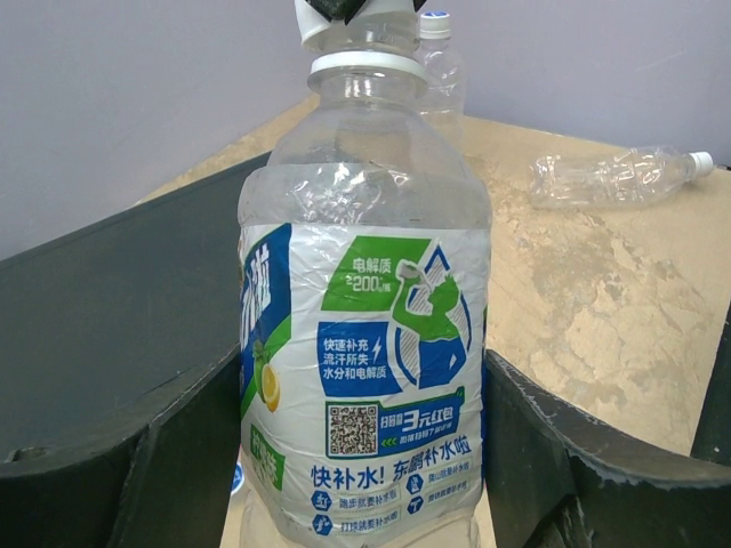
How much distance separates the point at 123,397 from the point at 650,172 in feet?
1.91

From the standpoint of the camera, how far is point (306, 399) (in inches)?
4.10

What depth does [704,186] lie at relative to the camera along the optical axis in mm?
573

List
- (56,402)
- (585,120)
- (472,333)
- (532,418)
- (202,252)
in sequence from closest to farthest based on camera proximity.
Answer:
(532,418), (472,333), (56,402), (202,252), (585,120)

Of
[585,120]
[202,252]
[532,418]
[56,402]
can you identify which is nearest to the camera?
[532,418]

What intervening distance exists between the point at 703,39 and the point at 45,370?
793mm

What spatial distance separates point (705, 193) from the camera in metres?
0.56

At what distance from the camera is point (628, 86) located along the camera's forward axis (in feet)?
2.16

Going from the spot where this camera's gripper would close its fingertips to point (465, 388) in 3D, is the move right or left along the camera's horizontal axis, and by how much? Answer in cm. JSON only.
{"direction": "right", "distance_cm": 2.4}

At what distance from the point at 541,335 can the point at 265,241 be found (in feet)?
1.27

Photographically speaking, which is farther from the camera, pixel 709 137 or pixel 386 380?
pixel 709 137

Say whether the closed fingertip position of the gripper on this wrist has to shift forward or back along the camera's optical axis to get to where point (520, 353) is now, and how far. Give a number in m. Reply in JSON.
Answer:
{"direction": "forward", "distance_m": 0.284}

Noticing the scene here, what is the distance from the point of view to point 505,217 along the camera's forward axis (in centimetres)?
57.6

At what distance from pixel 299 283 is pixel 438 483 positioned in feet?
0.25

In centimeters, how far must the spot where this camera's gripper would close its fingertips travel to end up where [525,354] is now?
32.0

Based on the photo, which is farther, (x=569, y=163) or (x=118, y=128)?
(x=118, y=128)

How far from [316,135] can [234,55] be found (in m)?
0.73

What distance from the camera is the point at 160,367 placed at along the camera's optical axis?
417mm

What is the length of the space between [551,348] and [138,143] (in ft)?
1.93

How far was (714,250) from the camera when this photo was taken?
1.619 ft

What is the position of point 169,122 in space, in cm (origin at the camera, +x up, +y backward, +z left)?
(21.3, -70.6, 27.5)

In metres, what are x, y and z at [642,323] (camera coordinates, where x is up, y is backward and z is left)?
(-0.046, -0.438, -0.254)

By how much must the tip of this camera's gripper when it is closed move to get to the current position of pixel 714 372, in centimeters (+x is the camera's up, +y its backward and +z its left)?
(-5.7, -24.4, -29.0)

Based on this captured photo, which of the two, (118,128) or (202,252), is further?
(118,128)

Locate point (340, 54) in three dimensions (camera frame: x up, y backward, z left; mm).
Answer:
(53, -119, 6)

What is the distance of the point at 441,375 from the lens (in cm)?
11.0

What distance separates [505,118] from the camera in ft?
2.61
